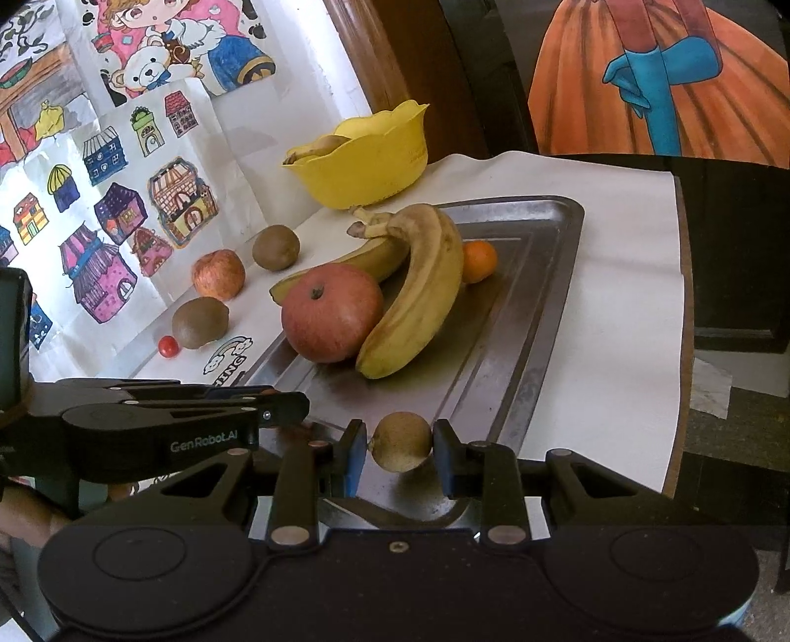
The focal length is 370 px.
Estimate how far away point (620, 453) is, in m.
0.142
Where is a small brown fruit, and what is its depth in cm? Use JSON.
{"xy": [401, 442], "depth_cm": 13.2}
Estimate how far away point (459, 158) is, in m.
0.497
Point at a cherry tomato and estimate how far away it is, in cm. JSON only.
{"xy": [168, 346], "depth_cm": 35.9}
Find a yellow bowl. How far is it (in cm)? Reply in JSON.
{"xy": [385, 154], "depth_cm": 39.3}
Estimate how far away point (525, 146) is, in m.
0.658
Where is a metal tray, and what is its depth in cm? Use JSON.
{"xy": [481, 371], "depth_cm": 20.7}
